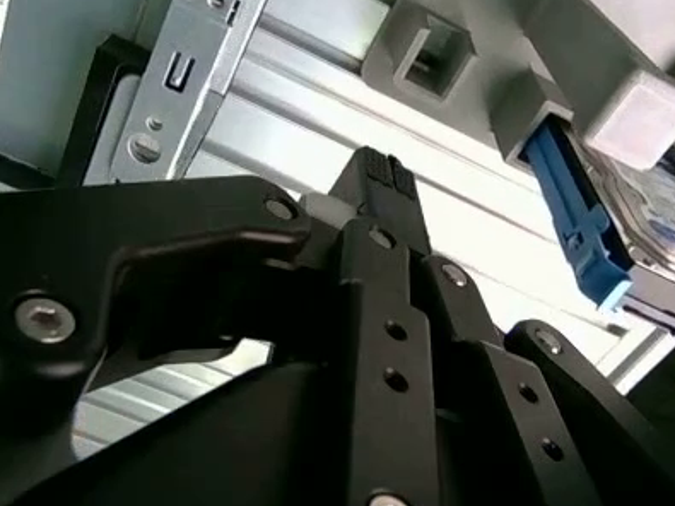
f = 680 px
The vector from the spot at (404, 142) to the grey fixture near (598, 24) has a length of 5.5 inches.
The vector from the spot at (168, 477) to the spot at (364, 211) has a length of 3.2 inches.
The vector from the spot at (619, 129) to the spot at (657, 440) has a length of 5.4 inches.
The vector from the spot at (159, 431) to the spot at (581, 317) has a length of 16.2 inches.
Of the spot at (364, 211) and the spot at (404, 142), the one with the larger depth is the spot at (404, 142).
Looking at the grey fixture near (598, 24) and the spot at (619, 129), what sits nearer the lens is the spot at (619, 129).
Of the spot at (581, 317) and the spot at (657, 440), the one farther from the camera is the spot at (581, 317).
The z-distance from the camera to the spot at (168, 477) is 2.6 inches.
